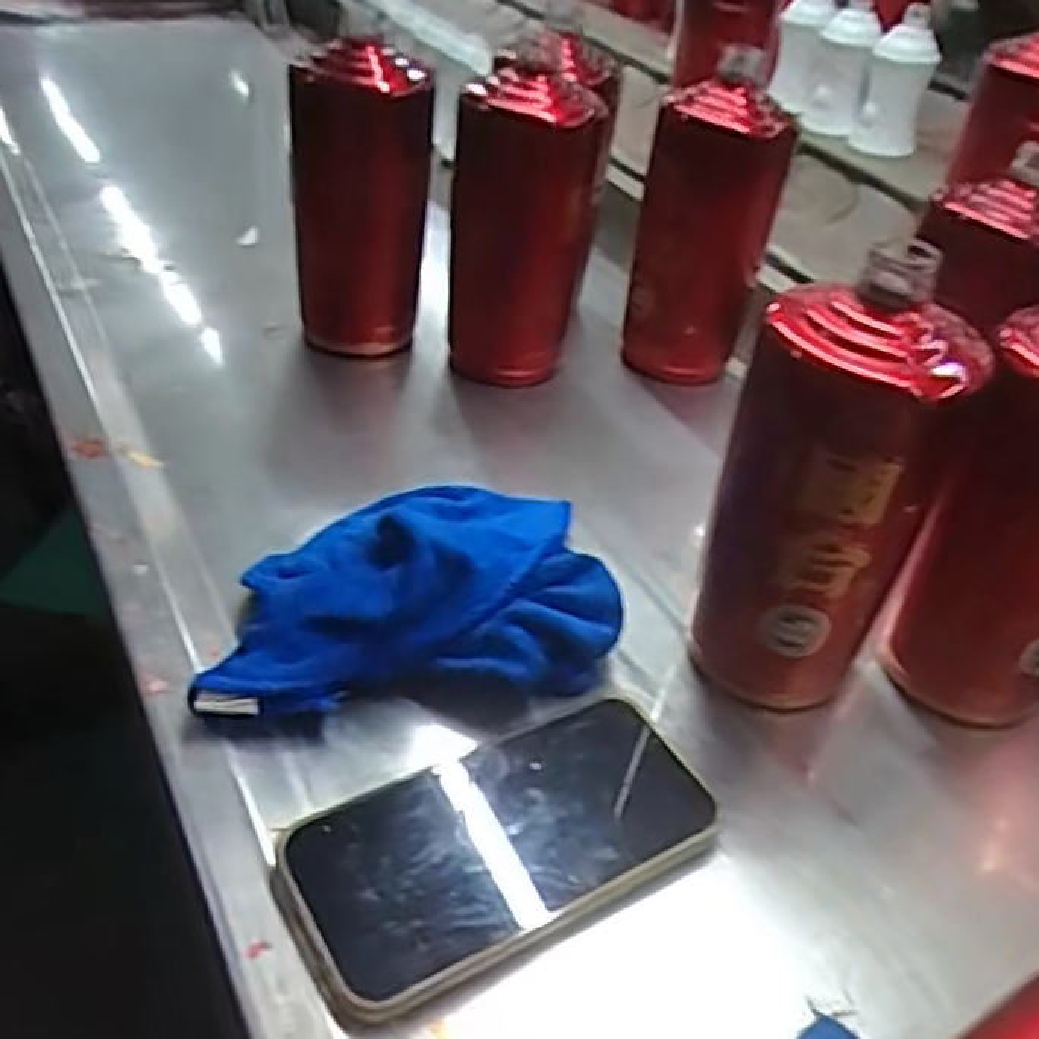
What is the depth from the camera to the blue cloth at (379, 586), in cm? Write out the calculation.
Edges: (190, 684), (613, 648)
Actual size across the line of sight ≈ 19.4 cm
Size in the image = sqrt((613 - 190)^2 + (684 - 648)^2) = 425 px
Focal length ≈ 1020 px
Distance = focal length * actual size / size in the image = 1020 * 19.4 / 425 = 46.6 cm
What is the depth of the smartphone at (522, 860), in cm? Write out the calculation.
Edges: (304, 947), (682, 759)
Actual size across the line of sight ≈ 15.4 cm
Size in the image = sqrt((682 - 304)^2 + (947 - 759)^2) = 422 px
Distance = focal length * actual size / size in the image = 1020 * 15.4 / 422 = 37.2 cm
